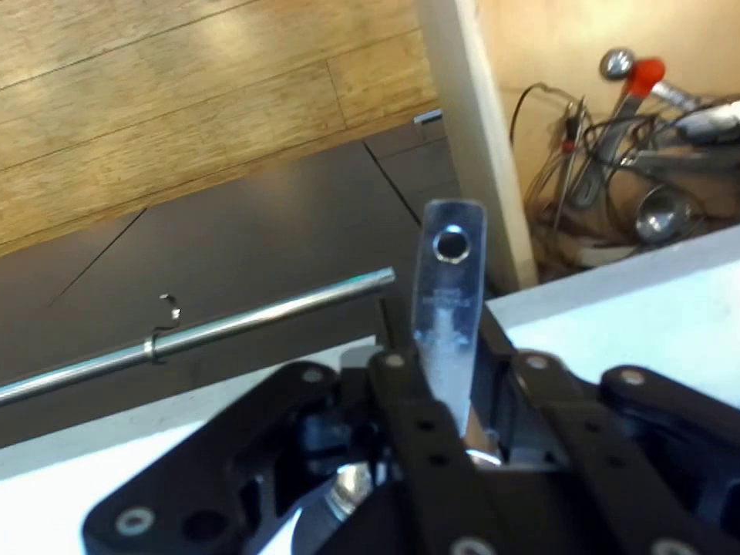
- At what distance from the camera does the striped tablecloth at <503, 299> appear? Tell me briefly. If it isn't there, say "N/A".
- N/A
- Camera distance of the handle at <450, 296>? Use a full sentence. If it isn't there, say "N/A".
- In this image, the depth of the handle at <450, 296> is roughly 15.4 cm.
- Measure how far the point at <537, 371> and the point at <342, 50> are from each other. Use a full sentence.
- The actual distance between the point at <537, 371> and the point at <342, 50> is close to 110.1 cm.
